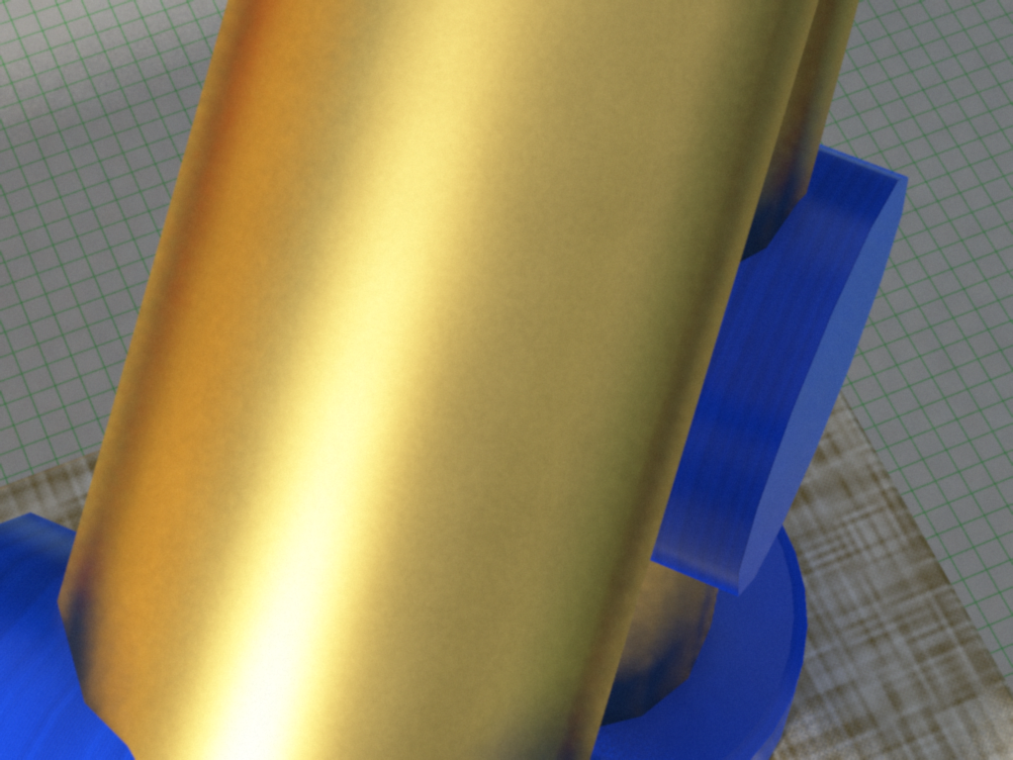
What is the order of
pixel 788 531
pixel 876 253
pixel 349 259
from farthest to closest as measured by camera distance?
pixel 788 531
pixel 876 253
pixel 349 259

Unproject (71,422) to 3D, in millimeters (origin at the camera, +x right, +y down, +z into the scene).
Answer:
(-293, 28, 1811)

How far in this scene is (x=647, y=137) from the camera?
1.021 feet

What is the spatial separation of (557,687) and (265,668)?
3.7 centimetres

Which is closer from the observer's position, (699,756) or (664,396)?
(664,396)

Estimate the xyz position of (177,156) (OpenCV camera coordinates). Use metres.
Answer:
(-0.234, -0.159, 1.915)

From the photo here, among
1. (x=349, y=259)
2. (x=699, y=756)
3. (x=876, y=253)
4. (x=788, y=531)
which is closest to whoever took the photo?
(x=349, y=259)

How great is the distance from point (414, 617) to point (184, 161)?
6.4 cm

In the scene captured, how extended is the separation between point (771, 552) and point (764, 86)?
0.394 metres

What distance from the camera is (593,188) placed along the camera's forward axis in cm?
31.0

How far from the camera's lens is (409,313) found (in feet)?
1.010

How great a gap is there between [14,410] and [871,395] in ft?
1.903

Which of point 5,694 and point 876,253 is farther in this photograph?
point 876,253

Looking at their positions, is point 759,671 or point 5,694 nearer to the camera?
point 5,694

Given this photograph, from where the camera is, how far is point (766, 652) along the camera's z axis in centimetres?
69.4

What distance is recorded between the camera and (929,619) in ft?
2.419

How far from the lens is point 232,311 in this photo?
1.035 feet

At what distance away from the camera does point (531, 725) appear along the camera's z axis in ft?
1.061

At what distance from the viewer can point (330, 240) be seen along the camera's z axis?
309 millimetres

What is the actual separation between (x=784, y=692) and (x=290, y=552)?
0.397 m

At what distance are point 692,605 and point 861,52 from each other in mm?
1370

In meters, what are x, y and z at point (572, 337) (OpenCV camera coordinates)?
(0.008, -0.005, 0.312)

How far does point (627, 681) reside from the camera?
661mm
